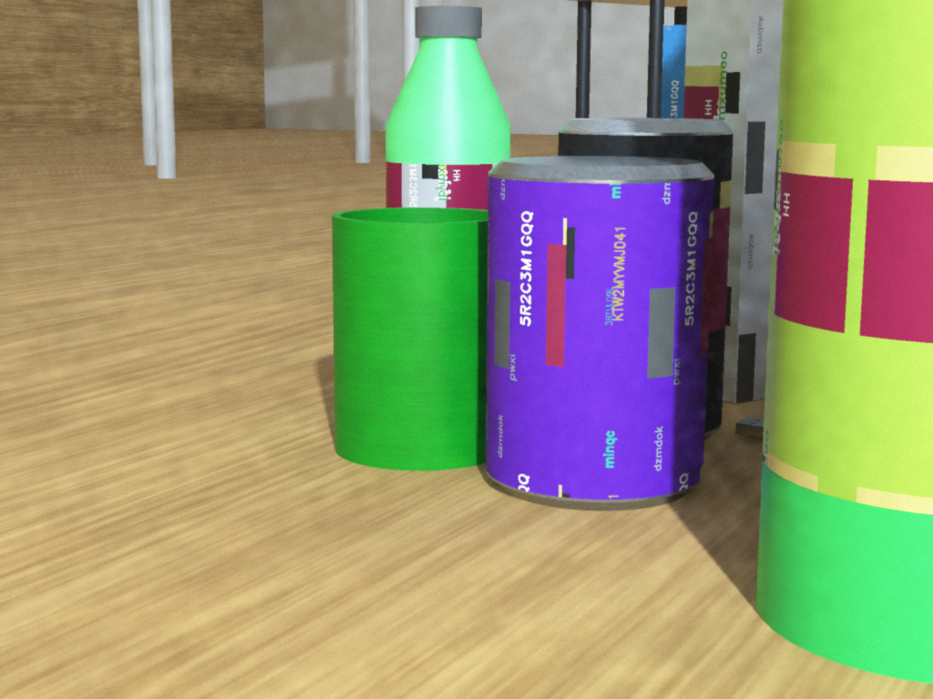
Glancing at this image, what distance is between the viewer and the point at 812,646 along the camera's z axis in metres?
0.332

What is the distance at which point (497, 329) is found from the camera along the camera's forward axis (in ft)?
1.480

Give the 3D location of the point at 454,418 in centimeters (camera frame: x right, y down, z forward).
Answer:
(-0.4, 2.4, 48.8)

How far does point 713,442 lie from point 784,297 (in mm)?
204

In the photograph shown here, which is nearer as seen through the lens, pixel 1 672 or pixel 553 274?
pixel 1 672

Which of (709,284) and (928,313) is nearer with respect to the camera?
(928,313)

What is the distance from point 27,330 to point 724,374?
39.4 centimetres

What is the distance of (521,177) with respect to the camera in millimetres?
432

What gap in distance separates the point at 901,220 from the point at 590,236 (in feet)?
0.443

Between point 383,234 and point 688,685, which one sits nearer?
point 688,685

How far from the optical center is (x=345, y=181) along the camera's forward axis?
2021 millimetres

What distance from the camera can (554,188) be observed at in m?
0.425

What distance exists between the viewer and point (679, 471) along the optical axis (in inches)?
17.61

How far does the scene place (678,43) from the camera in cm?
69.1

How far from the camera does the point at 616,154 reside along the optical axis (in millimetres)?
500

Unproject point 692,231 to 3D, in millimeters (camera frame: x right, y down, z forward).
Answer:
(71, -37, 435)

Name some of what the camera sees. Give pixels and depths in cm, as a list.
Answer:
- mug [410,337]: 48.1 cm

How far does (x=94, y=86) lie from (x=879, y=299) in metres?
3.951
